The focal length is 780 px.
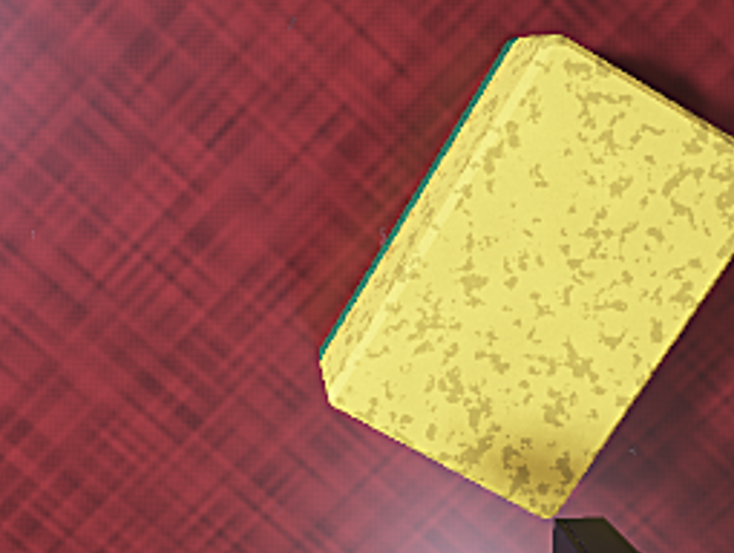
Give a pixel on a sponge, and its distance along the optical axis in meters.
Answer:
[542, 272], 0.201 meters

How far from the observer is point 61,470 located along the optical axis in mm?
232

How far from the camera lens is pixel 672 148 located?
0.647 ft

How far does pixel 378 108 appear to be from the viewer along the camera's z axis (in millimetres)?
216

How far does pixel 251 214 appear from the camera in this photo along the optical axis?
0.719ft

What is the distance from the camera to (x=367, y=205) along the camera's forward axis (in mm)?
223

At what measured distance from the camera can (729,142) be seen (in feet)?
0.654
